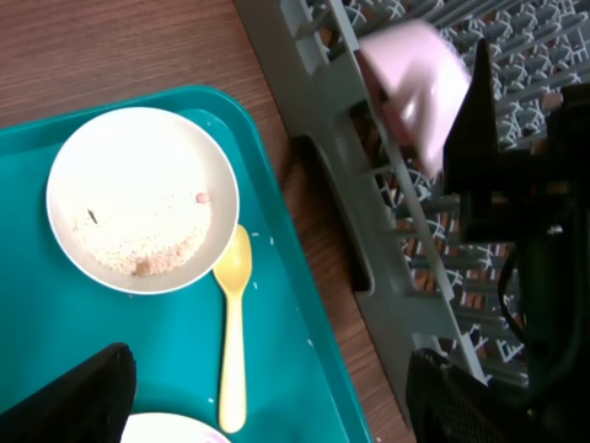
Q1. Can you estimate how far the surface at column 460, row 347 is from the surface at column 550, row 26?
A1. 433 millimeters

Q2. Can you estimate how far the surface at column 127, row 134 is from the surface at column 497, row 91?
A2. 415 millimeters

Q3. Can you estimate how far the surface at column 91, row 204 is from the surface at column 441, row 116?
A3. 242 millimeters

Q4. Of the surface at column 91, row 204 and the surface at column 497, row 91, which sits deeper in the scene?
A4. the surface at column 497, row 91

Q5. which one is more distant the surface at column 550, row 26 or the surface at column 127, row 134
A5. the surface at column 550, row 26

